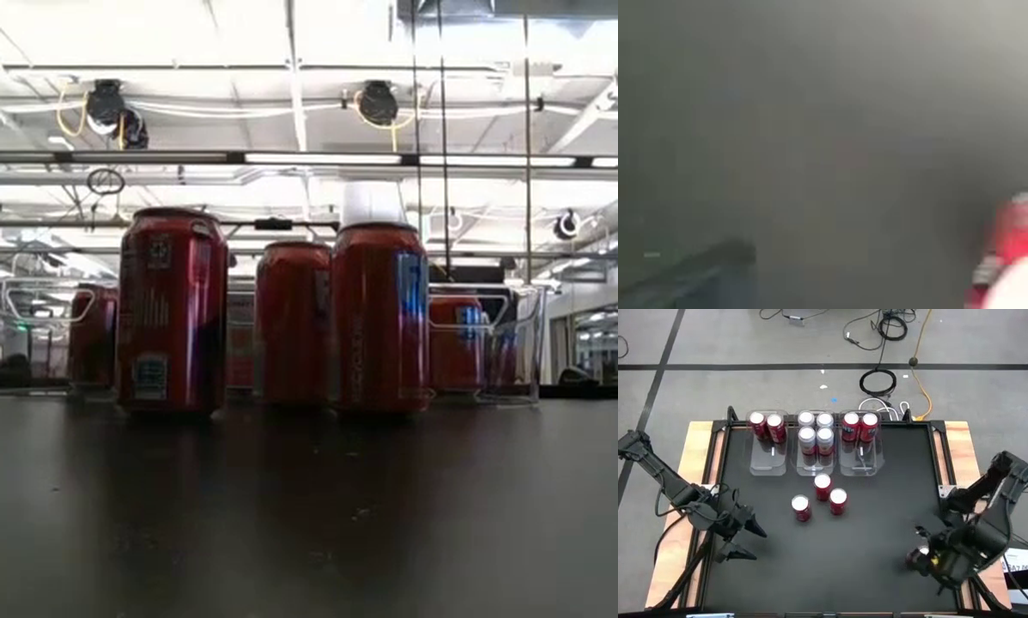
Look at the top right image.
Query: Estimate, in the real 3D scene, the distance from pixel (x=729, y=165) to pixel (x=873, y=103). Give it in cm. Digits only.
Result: 8.5
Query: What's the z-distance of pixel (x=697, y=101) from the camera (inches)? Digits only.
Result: 14.2
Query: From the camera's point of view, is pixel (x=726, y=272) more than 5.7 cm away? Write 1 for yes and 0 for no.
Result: 1
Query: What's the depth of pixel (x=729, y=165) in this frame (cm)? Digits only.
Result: 35.6
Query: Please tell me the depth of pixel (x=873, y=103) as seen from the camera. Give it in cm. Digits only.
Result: 33.2
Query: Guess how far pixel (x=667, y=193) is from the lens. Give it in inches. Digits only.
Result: 14.5
